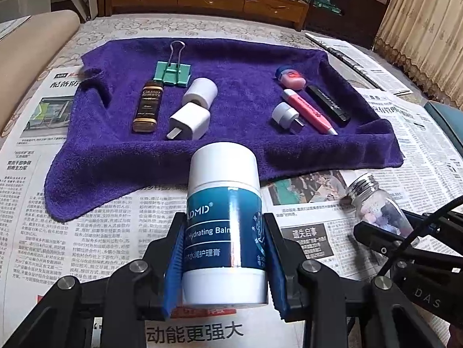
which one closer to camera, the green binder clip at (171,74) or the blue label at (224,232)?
The blue label.
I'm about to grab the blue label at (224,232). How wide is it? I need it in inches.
About 1.2 inches.
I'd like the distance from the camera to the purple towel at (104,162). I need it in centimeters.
About 16.2 centimeters.
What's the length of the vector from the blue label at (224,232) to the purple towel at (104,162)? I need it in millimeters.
About 115 millimeters.
